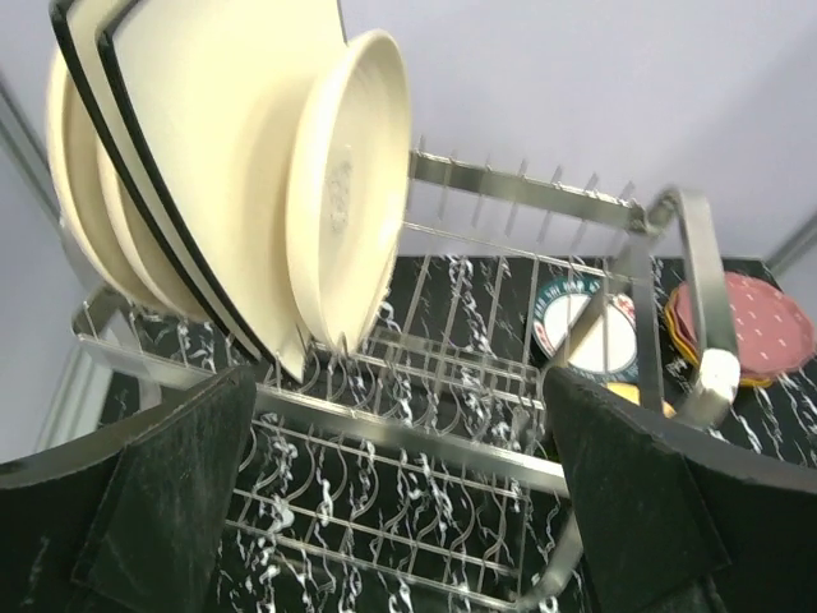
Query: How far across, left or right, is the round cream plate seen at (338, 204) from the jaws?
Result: Left: 4.7 centimeters.
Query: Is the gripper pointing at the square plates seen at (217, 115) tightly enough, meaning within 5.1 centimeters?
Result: Nope.
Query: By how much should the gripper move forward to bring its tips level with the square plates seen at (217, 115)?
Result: 13.8 centimeters.
